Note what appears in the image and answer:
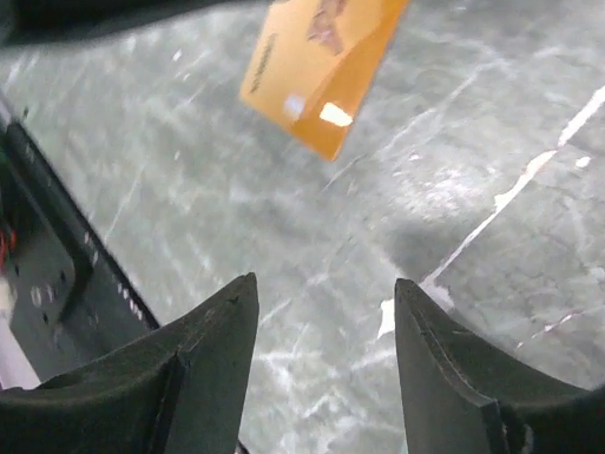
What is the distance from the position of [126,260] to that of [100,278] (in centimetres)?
2.8

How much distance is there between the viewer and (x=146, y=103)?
0.252 metres

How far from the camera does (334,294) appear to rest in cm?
19.7

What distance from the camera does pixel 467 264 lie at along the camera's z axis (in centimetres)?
16.2

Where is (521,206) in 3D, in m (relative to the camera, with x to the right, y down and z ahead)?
(0.066, -0.006, 0.148)

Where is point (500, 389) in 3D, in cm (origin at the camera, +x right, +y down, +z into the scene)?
(2.8, 2.3, 6.9)

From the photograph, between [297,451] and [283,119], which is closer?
[283,119]

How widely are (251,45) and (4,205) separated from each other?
0.217 meters

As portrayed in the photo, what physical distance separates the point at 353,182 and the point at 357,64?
0.041 meters

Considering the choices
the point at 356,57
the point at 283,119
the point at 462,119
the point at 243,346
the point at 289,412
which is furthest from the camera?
the point at 289,412

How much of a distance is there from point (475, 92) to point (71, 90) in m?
0.229

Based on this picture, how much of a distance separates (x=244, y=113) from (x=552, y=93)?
4.73 inches

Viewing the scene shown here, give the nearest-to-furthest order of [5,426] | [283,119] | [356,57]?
1. [5,426]
2. [356,57]
3. [283,119]

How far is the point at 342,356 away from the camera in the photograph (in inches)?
7.86

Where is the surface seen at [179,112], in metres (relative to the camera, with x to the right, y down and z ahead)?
(-0.055, -0.052, 0.237)

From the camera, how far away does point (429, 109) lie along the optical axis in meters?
0.162

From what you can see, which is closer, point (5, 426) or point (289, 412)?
point (5, 426)

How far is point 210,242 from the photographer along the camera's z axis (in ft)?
0.781

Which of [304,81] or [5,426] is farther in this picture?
[304,81]

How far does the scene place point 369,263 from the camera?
18.5cm

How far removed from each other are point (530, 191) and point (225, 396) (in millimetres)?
102

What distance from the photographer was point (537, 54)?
0.139 meters

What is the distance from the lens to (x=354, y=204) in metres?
0.186
